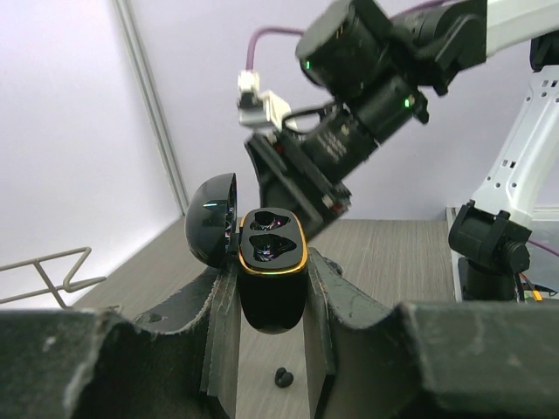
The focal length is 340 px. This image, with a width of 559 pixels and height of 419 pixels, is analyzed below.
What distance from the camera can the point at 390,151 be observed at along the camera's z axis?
766mm

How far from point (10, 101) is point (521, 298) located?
2.944 feet

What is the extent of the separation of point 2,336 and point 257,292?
0.081 metres

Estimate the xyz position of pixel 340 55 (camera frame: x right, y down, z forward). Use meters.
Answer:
(0.047, -0.122, 0.266)

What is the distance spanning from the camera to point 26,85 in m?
0.632

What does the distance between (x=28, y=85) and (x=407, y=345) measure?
0.808m

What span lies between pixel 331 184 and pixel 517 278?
33.7 centimetres

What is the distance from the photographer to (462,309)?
0.115 feet

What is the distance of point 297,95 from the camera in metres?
0.778

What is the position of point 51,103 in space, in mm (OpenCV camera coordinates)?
(-455, -215, 673)

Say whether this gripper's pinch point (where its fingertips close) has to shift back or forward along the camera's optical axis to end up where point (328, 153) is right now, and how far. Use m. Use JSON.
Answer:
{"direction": "forward", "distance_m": 0.166}

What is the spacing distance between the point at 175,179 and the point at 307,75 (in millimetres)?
782

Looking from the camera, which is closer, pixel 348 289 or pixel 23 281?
pixel 348 289

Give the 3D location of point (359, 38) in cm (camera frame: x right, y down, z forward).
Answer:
(6.1, -13.4, 26.4)

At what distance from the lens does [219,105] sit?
859mm

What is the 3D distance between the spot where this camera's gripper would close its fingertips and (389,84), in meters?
0.217

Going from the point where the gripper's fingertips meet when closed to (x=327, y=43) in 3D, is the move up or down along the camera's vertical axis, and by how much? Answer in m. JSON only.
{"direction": "up", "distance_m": 0.146}

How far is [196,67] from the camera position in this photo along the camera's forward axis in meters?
0.836

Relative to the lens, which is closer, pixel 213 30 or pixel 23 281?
pixel 23 281

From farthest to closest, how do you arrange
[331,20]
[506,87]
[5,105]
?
[506,87] → [5,105] → [331,20]

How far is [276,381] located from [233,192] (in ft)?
1.284

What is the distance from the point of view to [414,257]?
639 mm

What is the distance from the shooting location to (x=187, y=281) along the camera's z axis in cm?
69.3

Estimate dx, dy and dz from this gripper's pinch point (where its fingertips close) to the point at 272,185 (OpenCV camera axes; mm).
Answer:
(-3, -42, 165)

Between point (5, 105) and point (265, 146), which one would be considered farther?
point (5, 105)

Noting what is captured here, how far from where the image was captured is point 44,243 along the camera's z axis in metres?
0.667

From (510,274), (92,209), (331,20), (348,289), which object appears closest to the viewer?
(348,289)
